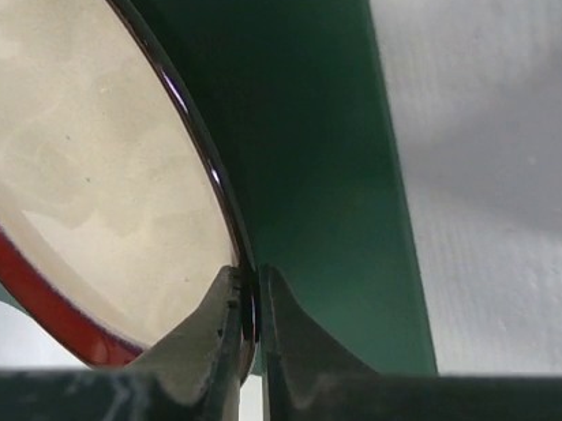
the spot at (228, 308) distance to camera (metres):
0.107
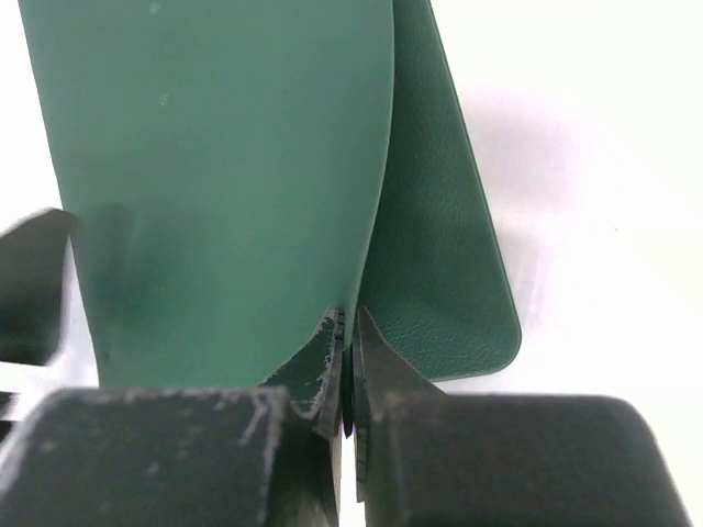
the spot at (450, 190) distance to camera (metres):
0.145
